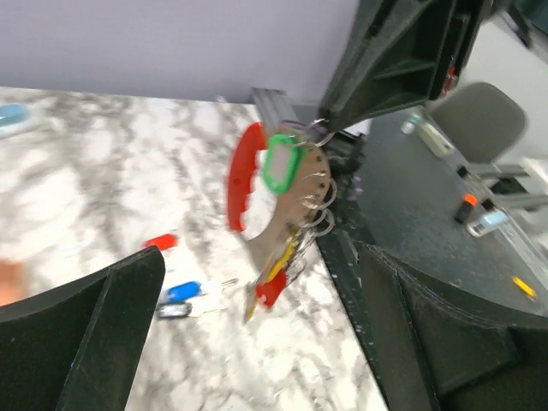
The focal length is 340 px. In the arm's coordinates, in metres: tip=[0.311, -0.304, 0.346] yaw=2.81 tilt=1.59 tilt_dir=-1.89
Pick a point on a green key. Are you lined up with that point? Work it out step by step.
Green key: at (284, 157)
Where the gripper would land if it went straight down: (187, 404)
Gap right in the image ≈ 0.017 m
Gap up in the image ≈ 0.081 m
Image right, in the arm's axes = (cos(yaw), sin(yaw)) = (cos(2.81), sin(2.81)) = (-0.946, 0.326)
Image up, in the arm's axes = (-sin(yaw), cos(yaw)) = (-0.326, -0.946)
Move = gap right × image right + gap up × image up = 0.017 × (-0.946, 0.326) + 0.081 × (-0.326, -0.946) = (-0.042, -0.071) m
Goal = tip + move = (0.311, -0.304) + (-0.042, -0.071) = (0.269, -0.375) m
Length of the move = √((-0.042)² + (-0.071)²) = 0.082 m
Lined up (within 0.02 m)? 0.082 ≥ 0.02, so no
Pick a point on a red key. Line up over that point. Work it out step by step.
Red key: at (164, 241)
Where the gripper would land if it went straight down: (187, 404)
Gap right in the image ≈ -0.068 m
Gap up in the image ≈ 0.206 m
Image right, in the arm's axes = (cos(yaw), sin(yaw)) = (cos(2.81), sin(2.81)) = (-0.946, 0.326)
Image up, in the arm's axes = (-sin(yaw), cos(yaw)) = (-0.326, -0.946)
Move = gap right × image right + gap up × image up = -0.068 × (-0.946, 0.326) + 0.206 × (-0.326, -0.946) = (-0.003, -0.217) m
Goal = tip + move = (0.311, -0.304) + (-0.003, -0.217) = (0.308, -0.521) m
Length of the move = √((-0.003)² + (-0.217)²) = 0.217 m
Lined up already (within 0.02 m)? 0.217 ≥ 0.02, so no
